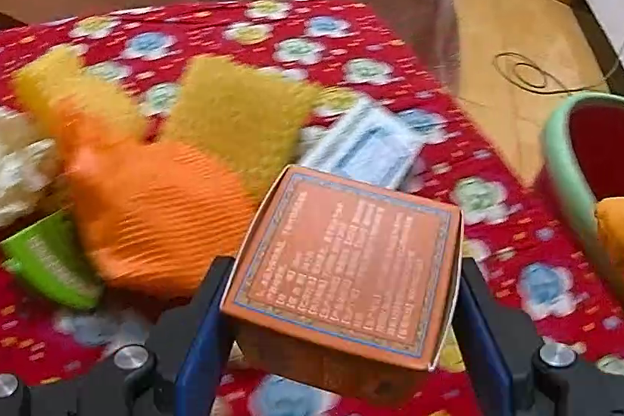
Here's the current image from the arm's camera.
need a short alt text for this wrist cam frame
Gripper above items on floral cloth

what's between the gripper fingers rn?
an orange-brown box with printed text

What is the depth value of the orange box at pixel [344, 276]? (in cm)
10.0 cm

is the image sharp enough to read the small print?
No, it's too blurry to read the small print clearly.

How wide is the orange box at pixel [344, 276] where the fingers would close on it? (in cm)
4.9 cm

